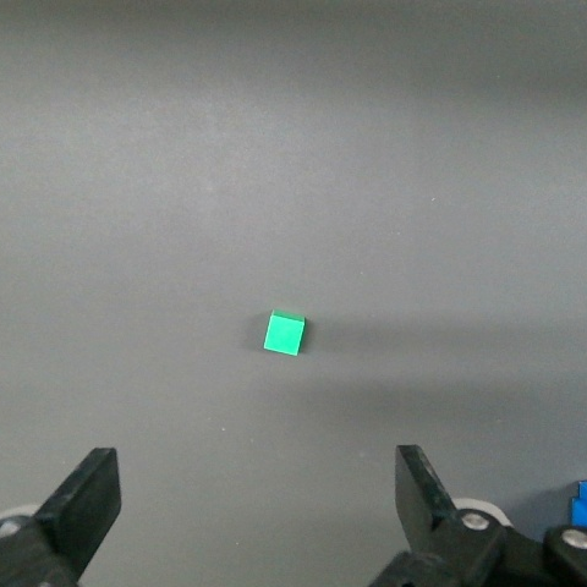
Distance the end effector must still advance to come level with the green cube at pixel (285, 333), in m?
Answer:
roughly 0.336 m
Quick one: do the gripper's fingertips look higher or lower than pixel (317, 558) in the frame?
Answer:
higher
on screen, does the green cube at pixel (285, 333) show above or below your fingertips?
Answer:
above
